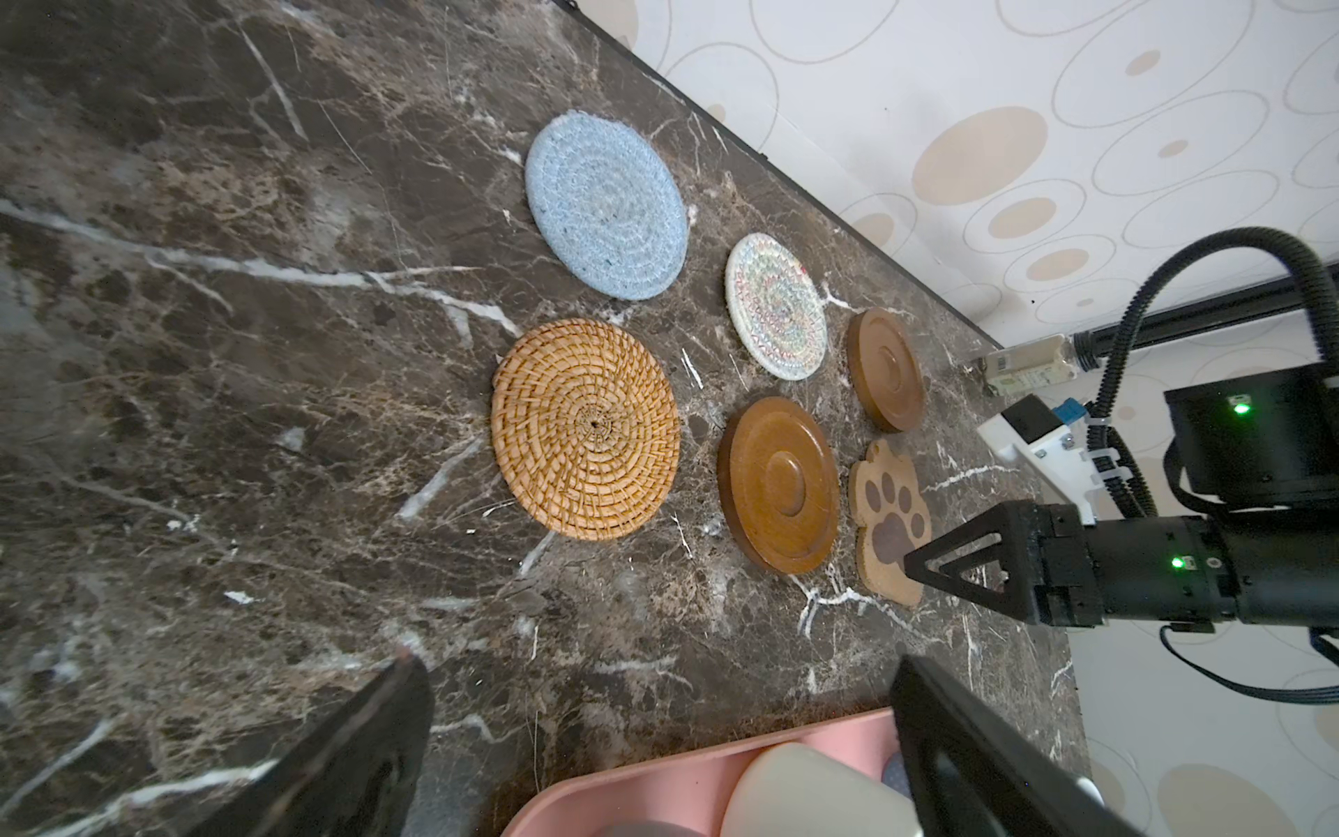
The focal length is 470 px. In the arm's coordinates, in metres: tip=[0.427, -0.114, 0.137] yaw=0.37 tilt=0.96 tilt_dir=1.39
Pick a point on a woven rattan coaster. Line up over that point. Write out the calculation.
Woven rattan coaster: pixel (587, 430)
Going straight down, the gripper lands at: (473, 634)
Error right in the picture ≈ 0.044 m
Error up in the picture ≈ 0.085 m
Picture right, in the arm's axes = (cos(yaw), sin(yaw)) = (cos(0.37), sin(0.37)) = (0.932, 0.362)
Picture up, in the arm's axes = (-sin(yaw), cos(yaw)) = (-0.362, 0.932)
Move = error right × picture right + error up × picture up = 0.044 × (0.932, 0.362) + 0.085 × (-0.362, 0.932) = (0.010, 0.095) m
Target = tip + move = (0.427, -0.114) + (0.010, 0.095) = (0.437, -0.019) m
Length of the move = √(0.010² + 0.095²) = 0.096 m
Already lined up (within 0.02 m)? 0.096 ≥ 0.02, so no
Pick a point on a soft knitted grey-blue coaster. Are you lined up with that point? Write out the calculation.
Soft knitted grey-blue coaster: pixel (608, 204)
Going straight down, the gripper lands at: (473, 634)
Error right in the picture ≈ 0.048 m
Error up in the picture ≈ 0.211 m
Picture right, in the arm's axes = (cos(yaw), sin(yaw)) = (cos(0.37), sin(0.37)) = (0.932, 0.362)
Picture up, in the arm's axes = (-sin(yaw), cos(yaw)) = (-0.362, 0.932)
Move = error right × picture right + error up × picture up = 0.048 × (0.932, 0.362) + 0.211 × (-0.362, 0.932) = (-0.032, 0.214) m
Target = tip + move = (0.427, -0.114) + (-0.032, 0.214) = (0.395, 0.100) m
Length of the move = √((-0.032)² + 0.214²) = 0.216 m
Lined up (within 0.02 m)? 0.216 ≥ 0.02, so no
